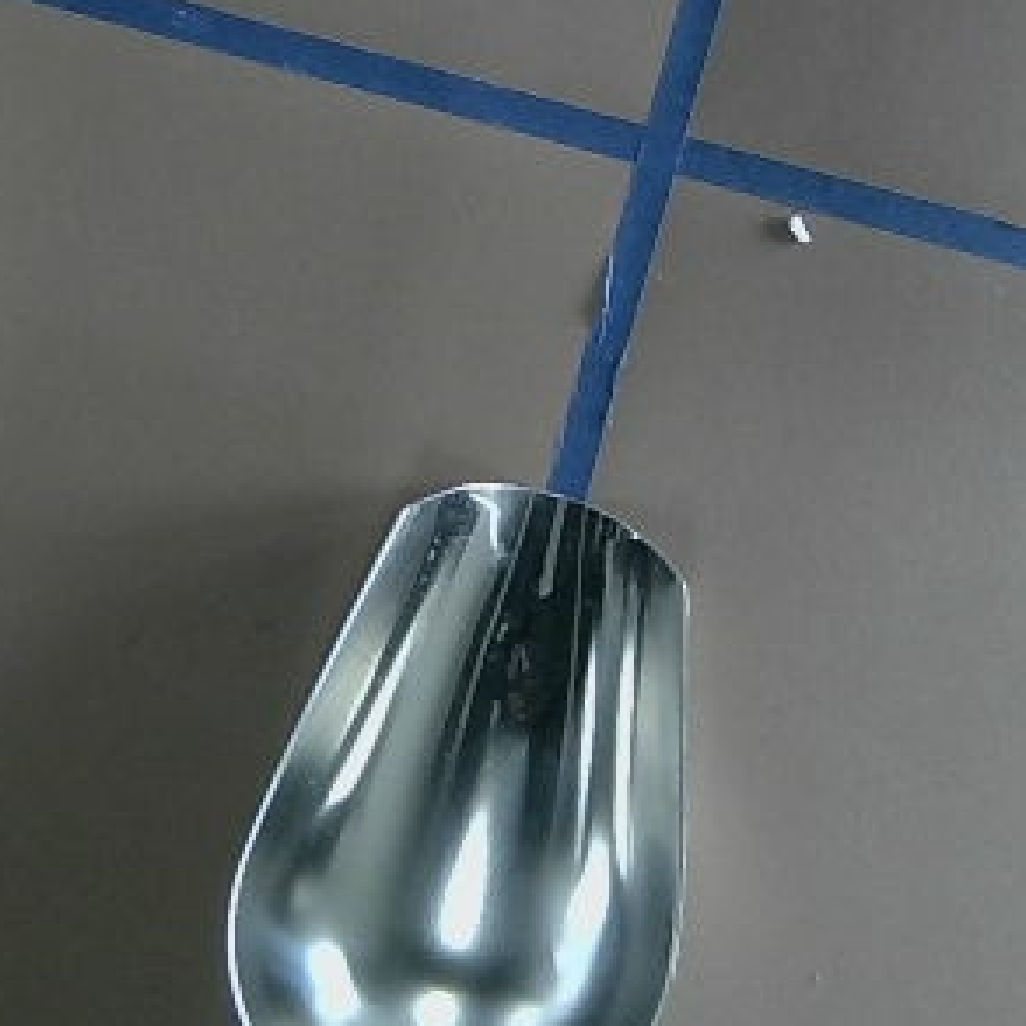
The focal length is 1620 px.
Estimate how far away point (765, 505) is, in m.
0.40
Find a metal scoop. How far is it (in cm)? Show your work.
Position in the image: (460, 866)
Edge pixels: (240, 869), (681, 875)
Apparent size = sqrt((681 - 240)^2 + (875 - 869)^2) = 441 px
Physical size: about 9.9 cm
Depth = focal length * physical size / apparent size = 1620 * 9.9 / 441 = 36.4 cm
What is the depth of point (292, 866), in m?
0.36
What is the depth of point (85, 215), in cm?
39.9
